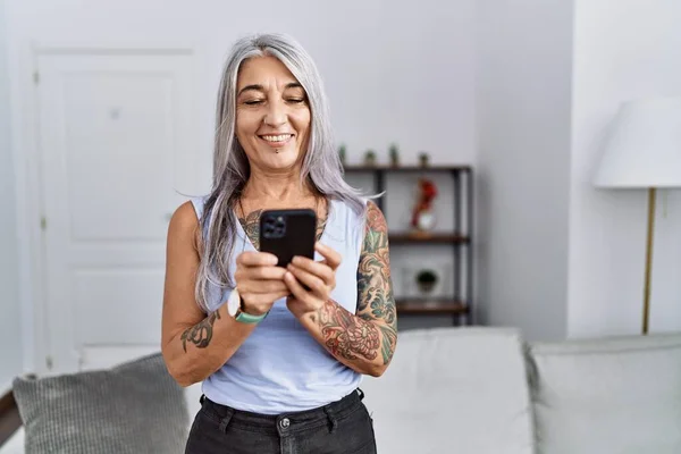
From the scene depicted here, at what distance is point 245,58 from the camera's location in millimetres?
1021

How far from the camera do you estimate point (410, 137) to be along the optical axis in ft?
13.9

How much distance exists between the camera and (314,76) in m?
1.04

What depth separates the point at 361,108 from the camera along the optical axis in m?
4.20

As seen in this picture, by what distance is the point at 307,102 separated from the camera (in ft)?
3.40

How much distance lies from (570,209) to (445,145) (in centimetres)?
177

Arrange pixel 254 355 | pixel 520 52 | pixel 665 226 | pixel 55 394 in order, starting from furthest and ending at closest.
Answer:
pixel 520 52, pixel 665 226, pixel 55 394, pixel 254 355

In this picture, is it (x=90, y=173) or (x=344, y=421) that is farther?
(x=90, y=173)

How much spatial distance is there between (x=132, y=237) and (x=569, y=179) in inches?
109

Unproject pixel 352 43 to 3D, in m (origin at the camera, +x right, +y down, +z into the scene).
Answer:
(0.07, -1.11, 4.16)

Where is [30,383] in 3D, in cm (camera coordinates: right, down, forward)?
(-75, 38, 167)

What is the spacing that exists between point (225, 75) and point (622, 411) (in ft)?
4.87

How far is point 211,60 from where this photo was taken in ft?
13.7

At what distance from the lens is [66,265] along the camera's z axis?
4309mm

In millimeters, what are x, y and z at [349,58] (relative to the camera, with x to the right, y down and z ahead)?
(52, -1024, 4168)

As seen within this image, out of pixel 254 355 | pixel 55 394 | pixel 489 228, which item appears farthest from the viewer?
pixel 489 228

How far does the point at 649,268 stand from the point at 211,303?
1808 mm

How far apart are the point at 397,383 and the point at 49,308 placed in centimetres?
317

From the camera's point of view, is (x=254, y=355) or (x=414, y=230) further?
(x=414, y=230)

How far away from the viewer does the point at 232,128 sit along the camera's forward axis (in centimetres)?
104

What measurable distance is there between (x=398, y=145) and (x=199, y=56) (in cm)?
133

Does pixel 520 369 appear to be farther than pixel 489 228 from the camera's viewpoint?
No

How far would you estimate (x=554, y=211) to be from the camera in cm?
272
